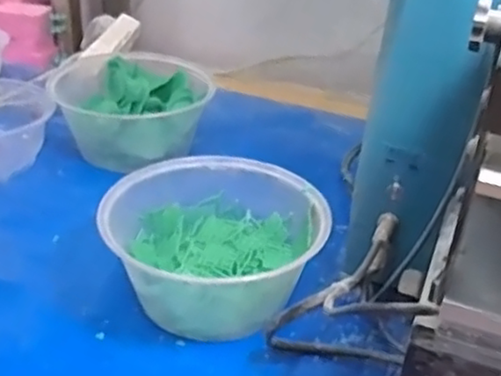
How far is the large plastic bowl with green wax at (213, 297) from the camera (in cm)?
53.1
